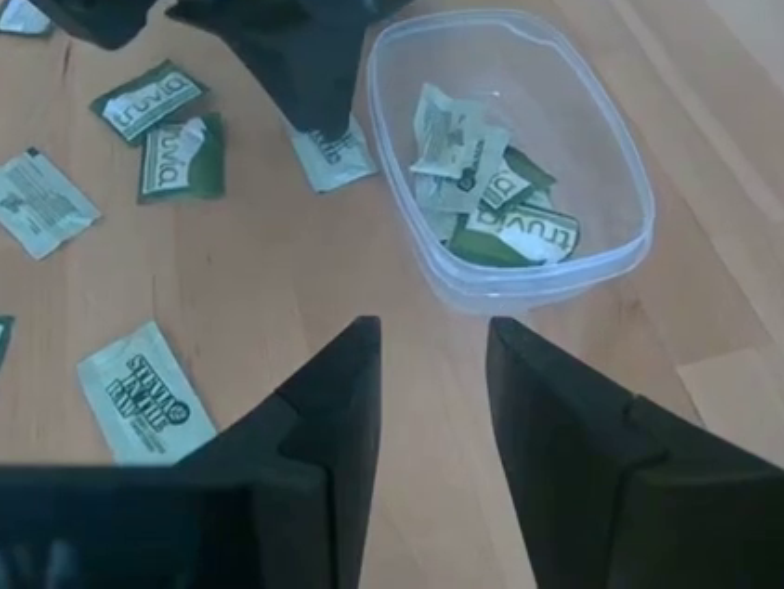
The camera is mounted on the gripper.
Lateral shift needed to align the end effector with the bin at (601, 142)?
[A] right by 9 cm [B] left by 9 cm
[A]
how far till the fingertips are even with the bin at (601, 142)
[A] 17 cm [B] 10 cm [C] 6 cm [D] 4 cm
[A]
